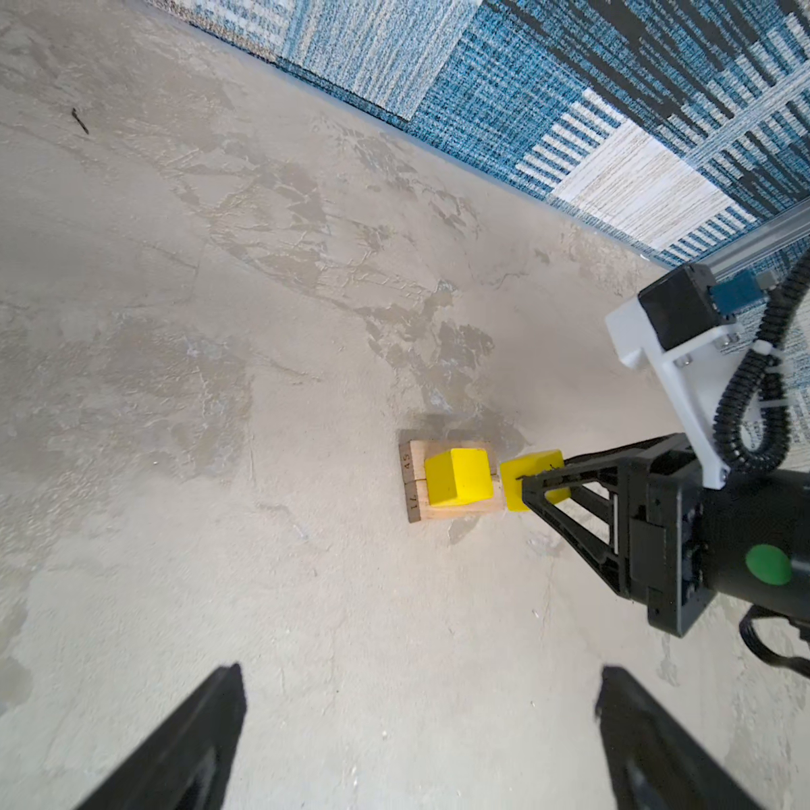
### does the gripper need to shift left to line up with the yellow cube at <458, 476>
no

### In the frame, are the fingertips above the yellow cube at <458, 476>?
no

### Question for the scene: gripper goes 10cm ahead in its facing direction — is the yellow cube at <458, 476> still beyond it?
yes

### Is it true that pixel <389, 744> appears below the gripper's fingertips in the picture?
yes

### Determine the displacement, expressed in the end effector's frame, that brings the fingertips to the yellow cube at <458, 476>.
2.5cm to the right, 8.0cm down, 16.5cm forward

